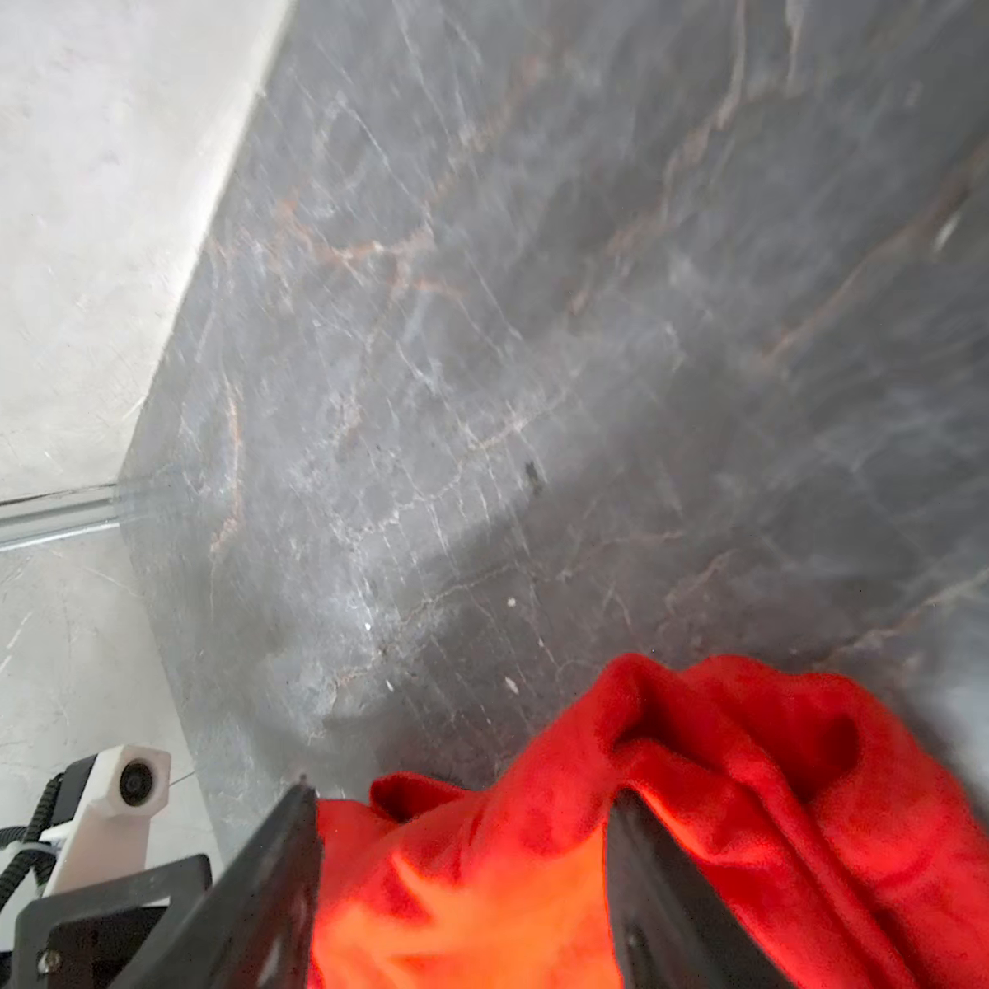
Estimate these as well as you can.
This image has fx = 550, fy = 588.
[request] What horizontal-and-vertical displacement aligns the gripper with the red cloth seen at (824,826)?
[reply] Right 2.5 inches and down 0.2 inches.
[request] What's the z-distance of the red cloth from the camera?
[reply] 3.8 inches.
